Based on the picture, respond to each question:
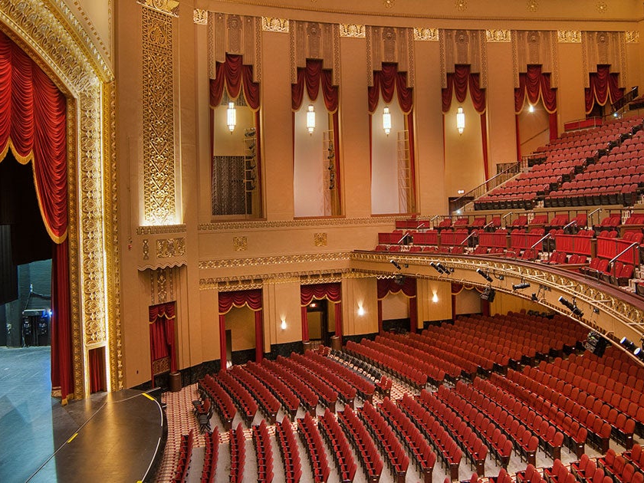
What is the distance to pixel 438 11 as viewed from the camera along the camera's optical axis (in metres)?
14.3

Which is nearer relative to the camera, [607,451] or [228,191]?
[607,451]

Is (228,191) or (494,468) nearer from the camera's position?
(494,468)

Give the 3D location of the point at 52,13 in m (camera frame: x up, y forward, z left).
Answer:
(2.64, 7.57, 3.11)

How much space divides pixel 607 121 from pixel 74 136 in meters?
12.0

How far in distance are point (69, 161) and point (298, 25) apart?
662 cm

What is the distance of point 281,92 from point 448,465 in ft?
29.4

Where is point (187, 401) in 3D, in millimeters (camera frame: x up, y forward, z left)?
(-2713, 10913, 2260)

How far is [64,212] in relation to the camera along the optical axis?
8523 mm

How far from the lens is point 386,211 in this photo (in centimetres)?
1510

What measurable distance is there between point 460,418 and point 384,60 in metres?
8.83

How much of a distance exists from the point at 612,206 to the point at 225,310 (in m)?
7.49

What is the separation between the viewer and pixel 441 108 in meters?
14.5

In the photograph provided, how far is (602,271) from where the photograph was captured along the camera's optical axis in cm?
723

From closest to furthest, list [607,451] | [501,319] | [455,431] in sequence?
[607,451]
[455,431]
[501,319]

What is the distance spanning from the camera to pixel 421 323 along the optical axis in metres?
14.5

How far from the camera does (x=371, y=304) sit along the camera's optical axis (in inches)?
560

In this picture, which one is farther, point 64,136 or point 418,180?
point 418,180

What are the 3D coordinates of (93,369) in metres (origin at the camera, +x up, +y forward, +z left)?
(-1.81, 9.17, 3.20)

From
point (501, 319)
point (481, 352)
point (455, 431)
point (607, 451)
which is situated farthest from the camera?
point (501, 319)

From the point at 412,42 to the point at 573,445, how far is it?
10.0m

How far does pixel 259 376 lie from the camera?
1135 centimetres

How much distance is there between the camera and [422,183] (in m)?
14.4
